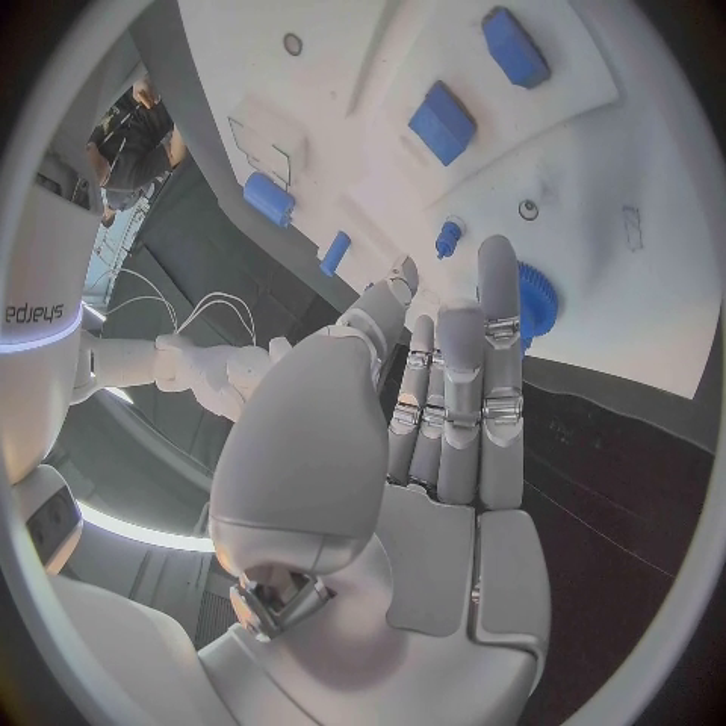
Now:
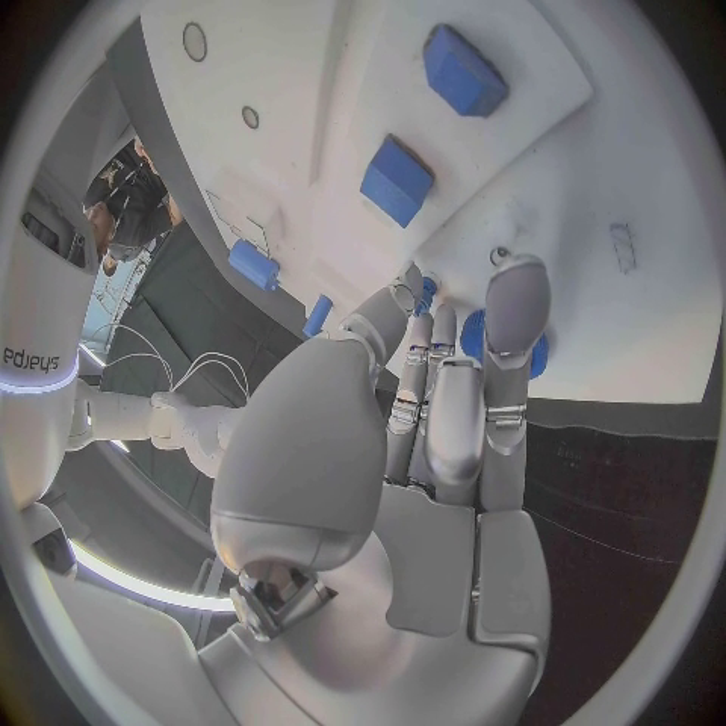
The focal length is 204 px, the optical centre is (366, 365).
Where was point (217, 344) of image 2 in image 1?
[220, 286]
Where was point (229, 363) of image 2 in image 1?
[234, 303]
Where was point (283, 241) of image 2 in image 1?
[305, 174]
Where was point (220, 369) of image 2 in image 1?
[225, 310]
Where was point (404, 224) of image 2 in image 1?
[446, 163]
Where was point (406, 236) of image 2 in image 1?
[440, 177]
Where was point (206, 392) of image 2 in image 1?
[207, 336]
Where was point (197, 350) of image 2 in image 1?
[201, 293]
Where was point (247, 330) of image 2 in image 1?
[250, 273]
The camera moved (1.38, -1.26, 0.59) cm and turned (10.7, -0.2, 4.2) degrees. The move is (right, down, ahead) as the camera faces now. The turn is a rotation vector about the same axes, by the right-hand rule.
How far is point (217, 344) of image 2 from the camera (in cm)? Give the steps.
Match in image 1: (220, 286)
Lens distortion: too large to triangulate
Depth by eye ≈ 109.9 cm
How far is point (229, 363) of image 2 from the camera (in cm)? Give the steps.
Match in image 1: (234, 303)
Lens distortion: too large to triangulate
Depth by eye ≈ 107.1 cm
